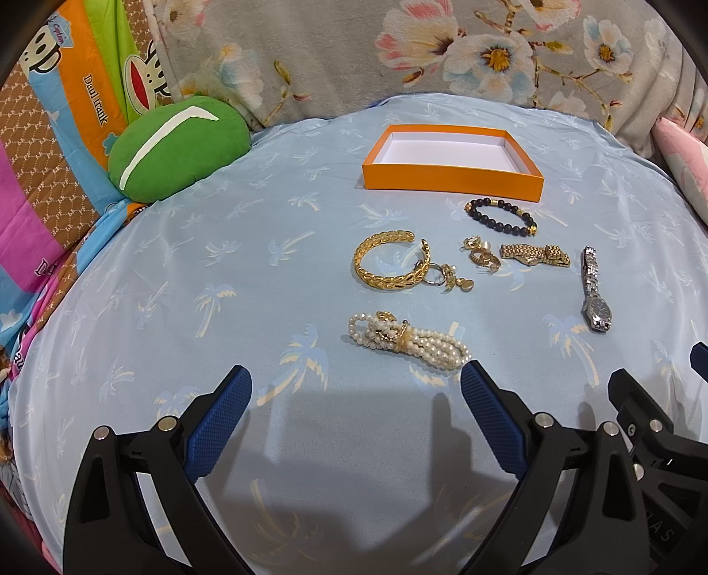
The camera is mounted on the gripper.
- I'd like the distance from the camera to point column 121, row 331. In millimeters, please. Digits only.
= 192
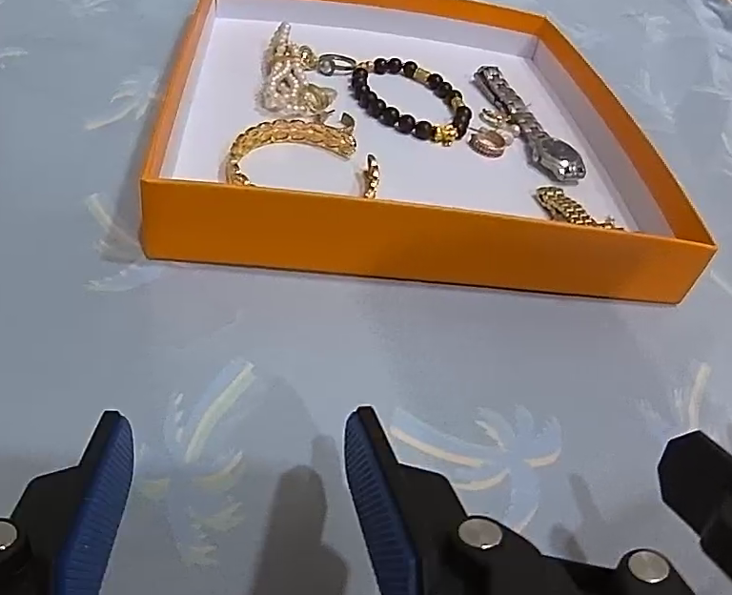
- I'd like the distance from the camera to point column 595, row 80. In millimeters, please. Digits only.
= 281
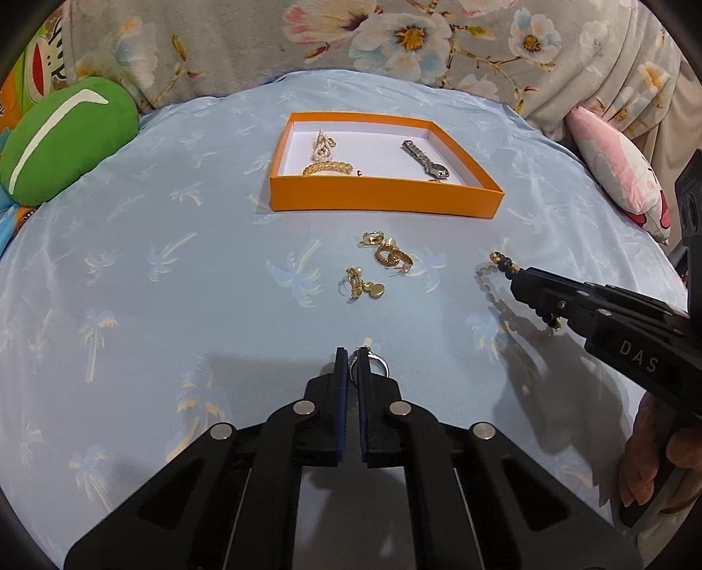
- I'd like the distance from the camera to point column 550, row 371. In millimeters, please. Digits only.
= 133
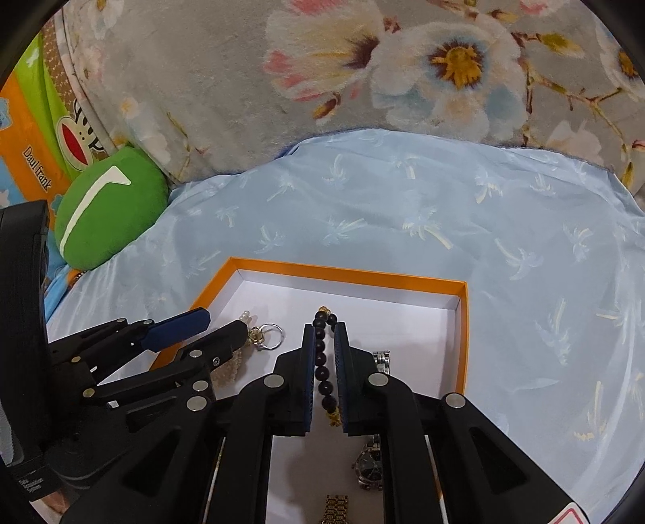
- I'd like the distance from the camera to point column 303, row 126. In millimeters, please. Digits only.
= 344
